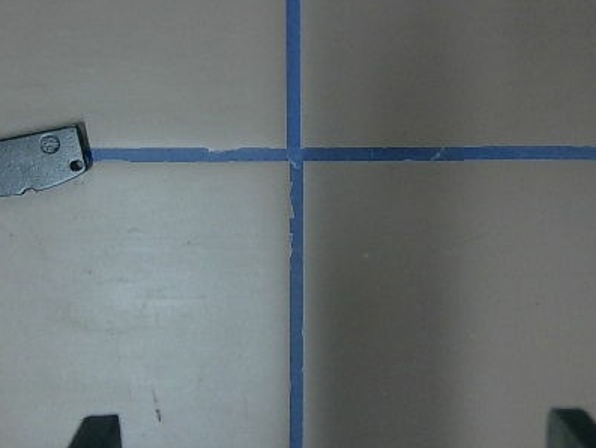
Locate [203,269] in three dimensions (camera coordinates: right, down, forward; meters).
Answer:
(-0.070, 0.034, 0.514)

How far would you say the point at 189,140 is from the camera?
50.0cm

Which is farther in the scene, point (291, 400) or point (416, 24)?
point (291, 400)

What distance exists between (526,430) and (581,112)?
23.9cm

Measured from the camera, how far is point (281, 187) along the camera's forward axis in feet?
1.66

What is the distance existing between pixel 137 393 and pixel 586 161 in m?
0.37

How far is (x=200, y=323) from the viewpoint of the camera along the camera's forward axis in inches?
20.48

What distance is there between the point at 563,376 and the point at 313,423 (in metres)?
0.19

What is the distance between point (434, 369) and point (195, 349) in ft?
0.58

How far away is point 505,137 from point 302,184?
0.15m

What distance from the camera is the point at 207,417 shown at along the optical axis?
530 millimetres

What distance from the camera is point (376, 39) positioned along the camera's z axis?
1.619ft

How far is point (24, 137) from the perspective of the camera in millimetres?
490

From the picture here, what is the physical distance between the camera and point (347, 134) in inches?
19.79

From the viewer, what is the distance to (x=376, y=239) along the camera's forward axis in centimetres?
51.4

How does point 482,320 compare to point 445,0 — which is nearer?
point 445,0

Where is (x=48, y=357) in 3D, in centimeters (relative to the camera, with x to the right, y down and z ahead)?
(-18.6, 9.9, 52.1)

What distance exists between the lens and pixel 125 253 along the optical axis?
51.1 cm

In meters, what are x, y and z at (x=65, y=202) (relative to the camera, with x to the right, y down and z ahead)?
(-0.170, -0.016, 0.505)

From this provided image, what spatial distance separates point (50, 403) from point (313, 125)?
28.5 cm
